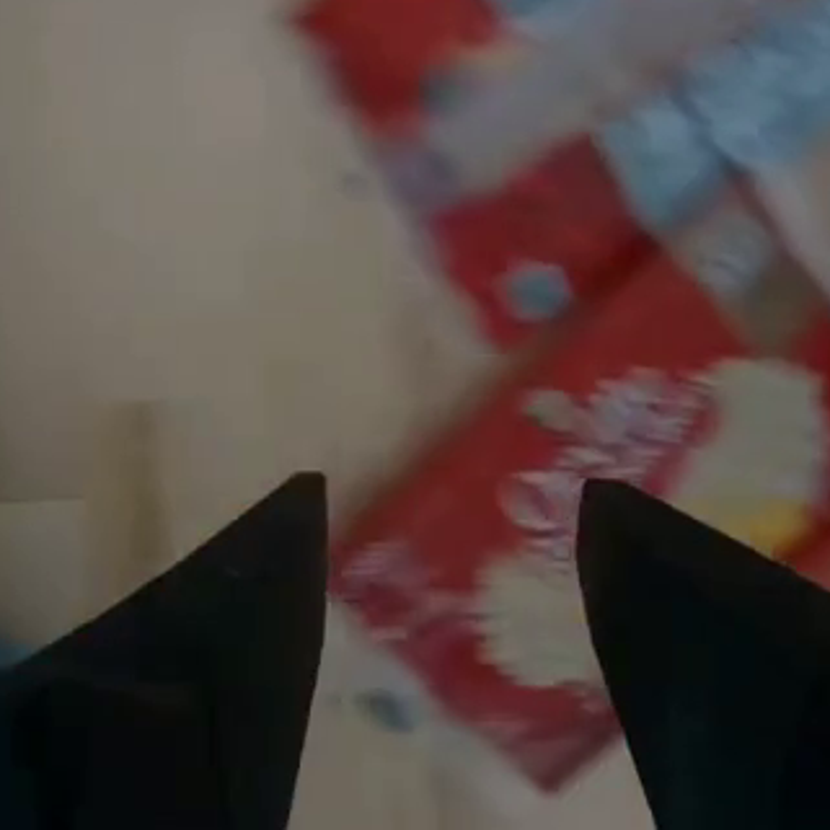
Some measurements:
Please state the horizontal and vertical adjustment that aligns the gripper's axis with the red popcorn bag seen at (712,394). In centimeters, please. right: 7.7 centimeters and down: 2.7 centimeters
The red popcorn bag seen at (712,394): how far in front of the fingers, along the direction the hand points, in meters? 0.115 meters
